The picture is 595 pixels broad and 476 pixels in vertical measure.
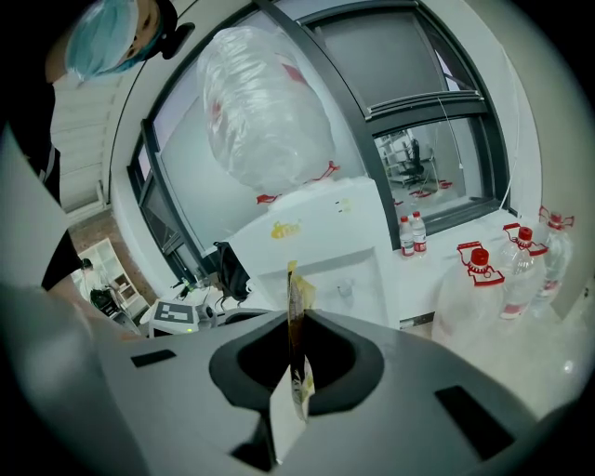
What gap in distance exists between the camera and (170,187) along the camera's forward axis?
4.222 ft

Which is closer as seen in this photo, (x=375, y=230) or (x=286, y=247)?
(x=375, y=230)

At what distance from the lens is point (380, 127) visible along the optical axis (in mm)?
574

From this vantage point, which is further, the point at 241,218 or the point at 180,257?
the point at 180,257

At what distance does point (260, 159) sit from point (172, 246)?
2267 millimetres

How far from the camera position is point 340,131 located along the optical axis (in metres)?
0.66

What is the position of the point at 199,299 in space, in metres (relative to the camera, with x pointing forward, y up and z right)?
(1.462, -0.752, -1.207)

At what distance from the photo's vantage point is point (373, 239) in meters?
0.21

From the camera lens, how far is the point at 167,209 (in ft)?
4.29

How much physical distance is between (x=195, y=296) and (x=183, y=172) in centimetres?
155.8

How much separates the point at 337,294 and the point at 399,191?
1049 millimetres

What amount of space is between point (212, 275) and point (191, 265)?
28.34 inches

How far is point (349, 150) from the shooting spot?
0.69 metres

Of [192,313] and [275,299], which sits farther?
[275,299]

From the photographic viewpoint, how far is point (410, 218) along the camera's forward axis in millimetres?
606

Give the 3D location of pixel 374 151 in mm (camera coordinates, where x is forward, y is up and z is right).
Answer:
(600, 454, 398)

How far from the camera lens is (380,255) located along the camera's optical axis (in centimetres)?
21.2

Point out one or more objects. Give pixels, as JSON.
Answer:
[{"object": "yellow sachet", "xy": [297, 297]}]
